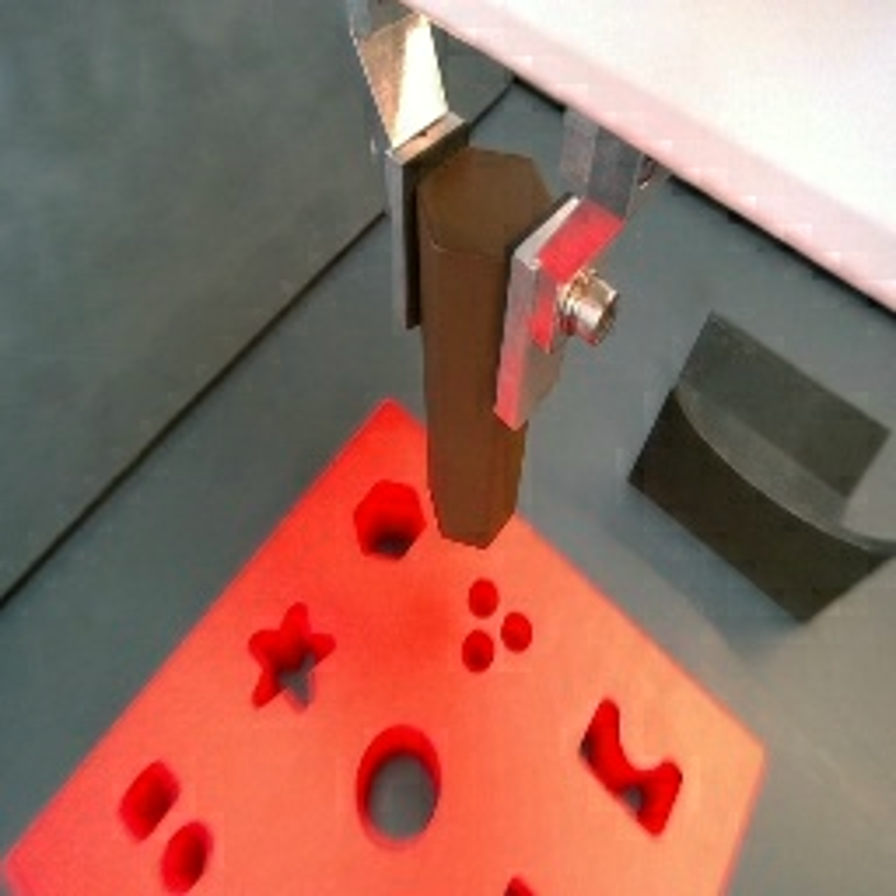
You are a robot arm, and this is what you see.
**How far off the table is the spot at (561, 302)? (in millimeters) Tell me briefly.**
Relative to the table, the height of the spot at (561, 302) is 220 mm.

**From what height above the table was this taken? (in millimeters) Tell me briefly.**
The lens's height over the table is 303 mm.

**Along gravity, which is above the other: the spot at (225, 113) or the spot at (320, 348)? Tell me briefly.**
Of the spot at (225, 113) and the spot at (320, 348), the spot at (225, 113) is higher.

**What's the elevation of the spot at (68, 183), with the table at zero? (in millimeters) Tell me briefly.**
Relative to the table, the height of the spot at (68, 183) is 99 mm.

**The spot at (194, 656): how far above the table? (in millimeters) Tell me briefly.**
The spot at (194, 656) is 49 mm above the table.

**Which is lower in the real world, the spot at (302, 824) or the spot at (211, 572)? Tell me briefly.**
Of the spot at (302, 824) and the spot at (211, 572), the spot at (211, 572) is lower.

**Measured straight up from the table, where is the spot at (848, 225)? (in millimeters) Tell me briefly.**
Measured up from the table, the spot at (848, 225) is at 263 mm.

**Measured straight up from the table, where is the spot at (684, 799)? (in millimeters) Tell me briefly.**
Relative to the table, the height of the spot at (684, 799) is 49 mm.

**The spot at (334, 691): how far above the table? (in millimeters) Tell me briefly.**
The spot at (334, 691) is 49 mm above the table.

